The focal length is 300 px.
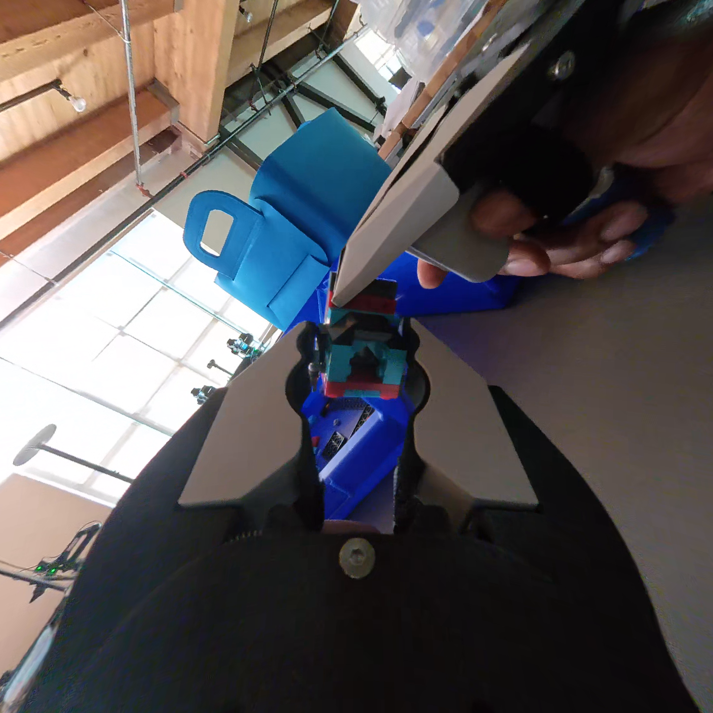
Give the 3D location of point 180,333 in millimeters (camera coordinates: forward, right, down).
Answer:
(3781, -2222, -289)

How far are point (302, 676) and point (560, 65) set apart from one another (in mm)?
143

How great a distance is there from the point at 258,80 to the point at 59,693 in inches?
265.40

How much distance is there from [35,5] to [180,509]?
3839mm

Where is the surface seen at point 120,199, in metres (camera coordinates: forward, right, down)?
(3.678, -2.902, -1.929)

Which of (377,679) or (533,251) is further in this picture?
(533,251)

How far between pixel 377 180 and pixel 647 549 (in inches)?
26.05

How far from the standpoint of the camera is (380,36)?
1.128 m

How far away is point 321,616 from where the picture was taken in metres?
0.044

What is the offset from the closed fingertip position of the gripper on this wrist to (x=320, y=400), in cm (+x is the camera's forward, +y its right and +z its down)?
(31.5, -5.6, 8.5)

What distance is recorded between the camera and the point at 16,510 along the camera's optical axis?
2.619 metres

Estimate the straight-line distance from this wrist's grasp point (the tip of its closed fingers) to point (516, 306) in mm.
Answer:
147

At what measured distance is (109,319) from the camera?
3.425 meters

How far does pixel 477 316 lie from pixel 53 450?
3838 mm

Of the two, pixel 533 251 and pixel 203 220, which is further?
pixel 203 220

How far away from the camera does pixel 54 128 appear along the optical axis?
9.513 ft

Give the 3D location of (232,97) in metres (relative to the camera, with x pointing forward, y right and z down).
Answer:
(4.641, -1.927, -4.018)

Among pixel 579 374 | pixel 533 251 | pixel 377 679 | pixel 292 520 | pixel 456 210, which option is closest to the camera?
pixel 377 679

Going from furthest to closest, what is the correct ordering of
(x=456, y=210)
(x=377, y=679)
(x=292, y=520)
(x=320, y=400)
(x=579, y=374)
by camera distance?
(x=320, y=400) > (x=579, y=374) > (x=456, y=210) > (x=292, y=520) > (x=377, y=679)

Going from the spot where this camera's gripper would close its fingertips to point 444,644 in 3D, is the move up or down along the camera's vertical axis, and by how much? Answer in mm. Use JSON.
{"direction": "down", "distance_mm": 56}

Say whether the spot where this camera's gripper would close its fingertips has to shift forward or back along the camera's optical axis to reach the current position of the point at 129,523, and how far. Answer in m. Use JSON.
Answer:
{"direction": "back", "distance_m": 0.093}

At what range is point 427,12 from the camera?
105.7cm

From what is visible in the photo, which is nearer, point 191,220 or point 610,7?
point 610,7

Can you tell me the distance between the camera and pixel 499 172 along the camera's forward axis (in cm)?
10.6

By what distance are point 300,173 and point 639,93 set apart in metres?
0.446

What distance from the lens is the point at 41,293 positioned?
292.9 centimetres

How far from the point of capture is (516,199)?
0.105 m
